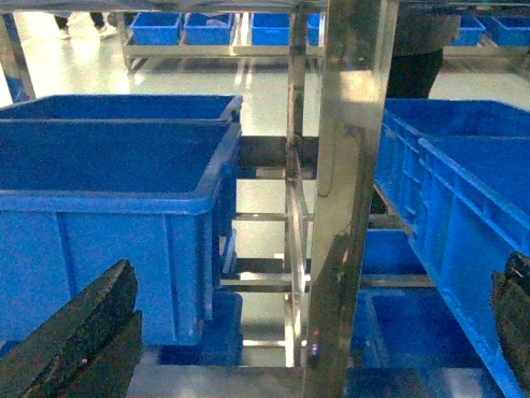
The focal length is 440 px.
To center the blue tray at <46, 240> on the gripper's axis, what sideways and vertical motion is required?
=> 22.8 centimeters to the left, then 18.8 centimeters down.
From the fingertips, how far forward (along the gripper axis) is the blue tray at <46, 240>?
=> 24.9 centimeters.
